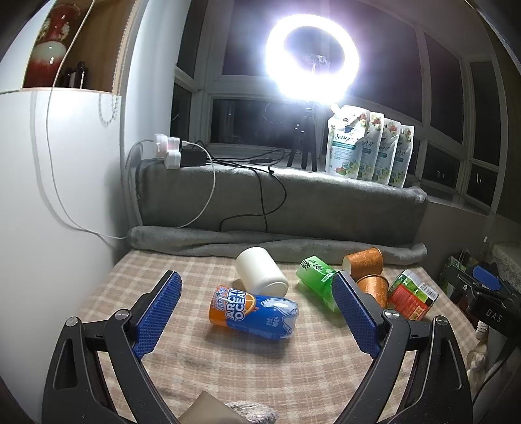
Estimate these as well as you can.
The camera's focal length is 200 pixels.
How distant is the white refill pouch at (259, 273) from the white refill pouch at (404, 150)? Straight line: 24.4 inches.
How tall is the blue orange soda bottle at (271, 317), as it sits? It's 2.5 inches tall.
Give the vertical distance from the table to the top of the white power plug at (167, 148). Its top is 10.5 inches up.
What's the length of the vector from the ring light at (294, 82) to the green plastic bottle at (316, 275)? It's about 18.4 inches.
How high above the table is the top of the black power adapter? Its top is 9.1 inches up.
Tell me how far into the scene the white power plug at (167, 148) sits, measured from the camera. The depth is 16.5 inches.
